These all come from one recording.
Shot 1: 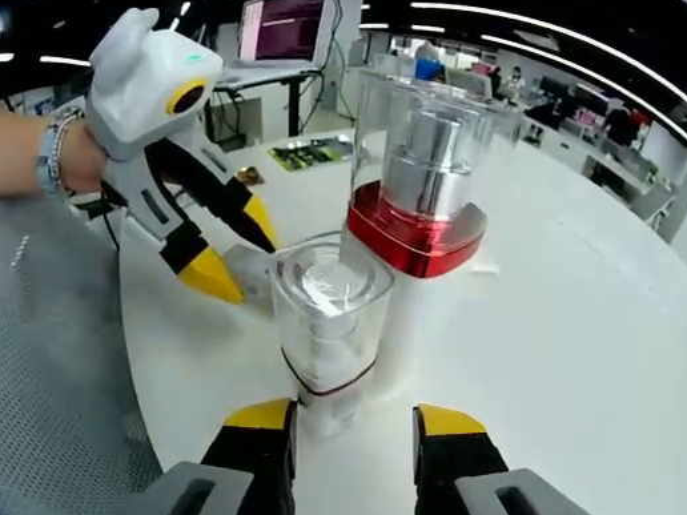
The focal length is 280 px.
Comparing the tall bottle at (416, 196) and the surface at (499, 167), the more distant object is the surface at (499, 167).
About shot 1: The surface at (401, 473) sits 5 in from the camera.
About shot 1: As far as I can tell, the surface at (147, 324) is 7 in from the camera.
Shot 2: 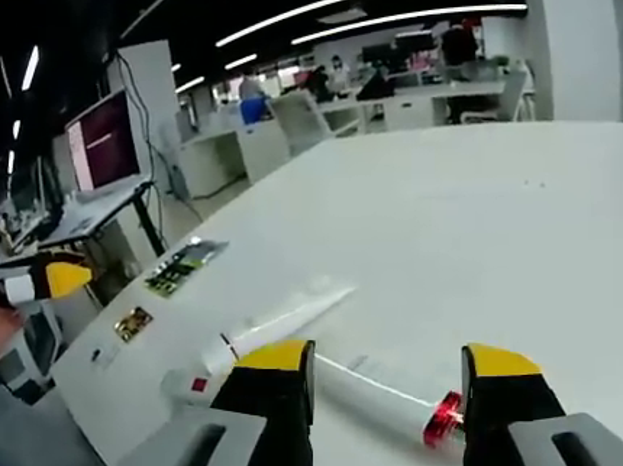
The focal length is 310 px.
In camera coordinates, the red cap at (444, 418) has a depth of 6 in.
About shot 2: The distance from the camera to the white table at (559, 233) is 12 in.
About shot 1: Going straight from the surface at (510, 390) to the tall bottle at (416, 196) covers 7 in.
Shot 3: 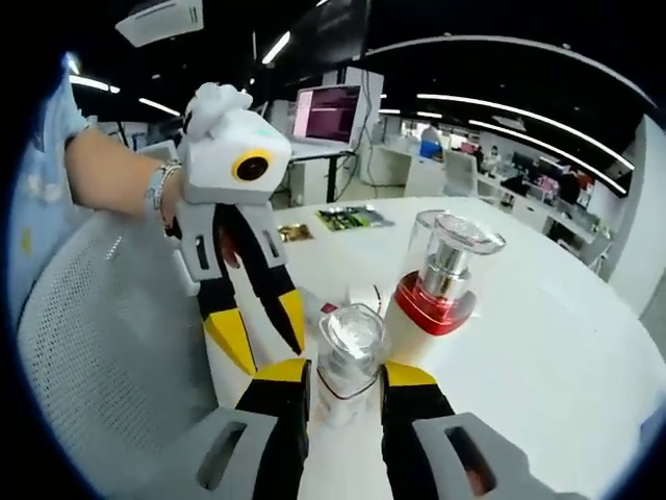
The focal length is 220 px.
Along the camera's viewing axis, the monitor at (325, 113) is 27 in out.
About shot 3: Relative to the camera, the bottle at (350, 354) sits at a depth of 3 in.
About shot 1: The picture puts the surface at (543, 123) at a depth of 70 in.
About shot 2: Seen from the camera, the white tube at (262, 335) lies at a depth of 11 in.
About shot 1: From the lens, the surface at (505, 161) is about 22 in away.
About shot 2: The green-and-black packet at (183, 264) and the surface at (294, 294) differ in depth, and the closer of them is the surface at (294, 294).
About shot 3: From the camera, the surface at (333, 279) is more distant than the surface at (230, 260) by 5 in.
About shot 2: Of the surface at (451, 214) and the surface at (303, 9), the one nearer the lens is the surface at (451, 214).
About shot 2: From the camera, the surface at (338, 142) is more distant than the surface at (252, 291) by 28 in.
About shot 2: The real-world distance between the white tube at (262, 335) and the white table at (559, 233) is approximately 15 in.
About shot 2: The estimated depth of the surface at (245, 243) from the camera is 21 in.
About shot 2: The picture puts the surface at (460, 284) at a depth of 12 in.
